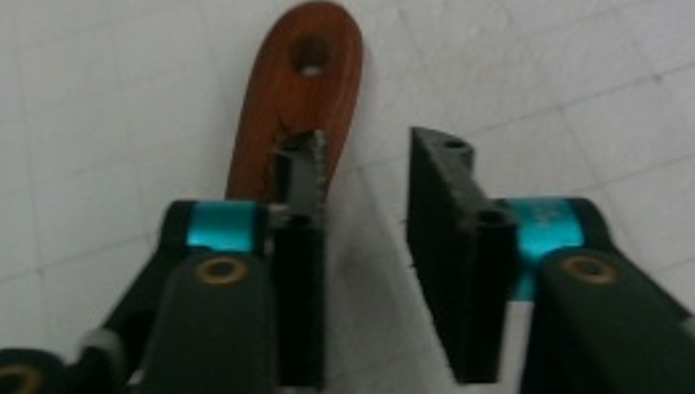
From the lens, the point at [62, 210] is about 12.5 centimeters away.
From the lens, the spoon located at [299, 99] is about 11.7 centimeters away.
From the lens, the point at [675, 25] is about 13.7 centimeters away.
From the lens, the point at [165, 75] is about 13.6 centimeters away.
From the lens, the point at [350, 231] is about 12.2 centimeters away.
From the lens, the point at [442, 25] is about 13.8 centimeters away.
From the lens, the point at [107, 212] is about 12.4 centimeters away.
